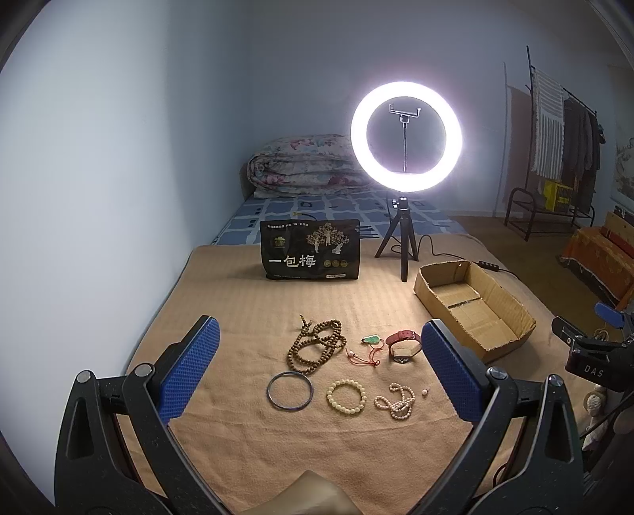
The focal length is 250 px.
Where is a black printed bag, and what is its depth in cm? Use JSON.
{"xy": [298, 249], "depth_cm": 57.5}
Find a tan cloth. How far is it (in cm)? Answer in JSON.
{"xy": [249, 449], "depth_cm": 23.5}
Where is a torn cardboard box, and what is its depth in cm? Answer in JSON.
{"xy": [483, 315], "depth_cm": 42.8}
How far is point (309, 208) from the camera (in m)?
1.11
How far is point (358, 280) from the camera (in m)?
0.59
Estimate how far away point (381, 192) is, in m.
1.37
